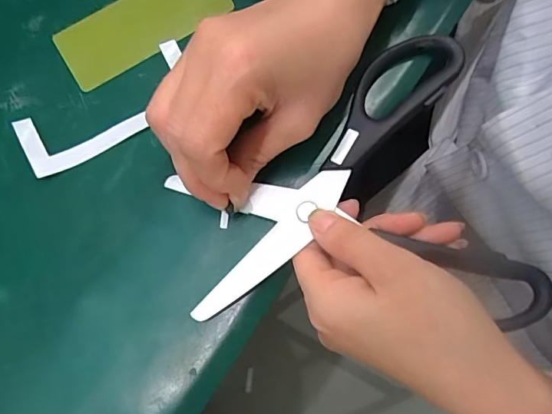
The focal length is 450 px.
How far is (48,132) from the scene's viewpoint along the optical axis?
0.247 m

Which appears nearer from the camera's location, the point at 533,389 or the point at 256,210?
the point at 533,389

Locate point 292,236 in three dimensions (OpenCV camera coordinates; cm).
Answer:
(0.8, 1.5, 22.3)

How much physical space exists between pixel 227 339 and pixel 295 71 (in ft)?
0.428

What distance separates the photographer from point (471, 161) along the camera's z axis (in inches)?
11.67

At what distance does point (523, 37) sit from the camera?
0.222m

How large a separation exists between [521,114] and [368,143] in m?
0.071

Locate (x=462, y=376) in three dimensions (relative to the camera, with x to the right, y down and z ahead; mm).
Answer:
(70, 64, 165)

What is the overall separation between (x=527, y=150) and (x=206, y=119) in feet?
0.492

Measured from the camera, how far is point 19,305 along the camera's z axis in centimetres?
22.6

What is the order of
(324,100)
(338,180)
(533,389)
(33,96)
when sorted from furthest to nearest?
(33,96), (338,180), (324,100), (533,389)

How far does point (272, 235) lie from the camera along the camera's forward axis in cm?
22.4

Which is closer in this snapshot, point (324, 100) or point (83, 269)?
point (324, 100)

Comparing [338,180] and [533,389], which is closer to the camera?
[533,389]

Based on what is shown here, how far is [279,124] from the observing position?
0.676 feet

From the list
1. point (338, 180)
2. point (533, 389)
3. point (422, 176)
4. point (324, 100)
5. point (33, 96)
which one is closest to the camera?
point (533, 389)

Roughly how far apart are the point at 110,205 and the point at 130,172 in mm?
20

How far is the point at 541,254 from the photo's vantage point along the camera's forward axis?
23.6 centimetres

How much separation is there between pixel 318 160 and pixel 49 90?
15.4 centimetres

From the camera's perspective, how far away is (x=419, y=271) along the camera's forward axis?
7.21 inches

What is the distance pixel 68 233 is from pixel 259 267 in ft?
0.335

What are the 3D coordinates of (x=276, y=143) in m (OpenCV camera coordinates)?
(0.000, -0.029, 0.213)

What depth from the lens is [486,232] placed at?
0.974 ft
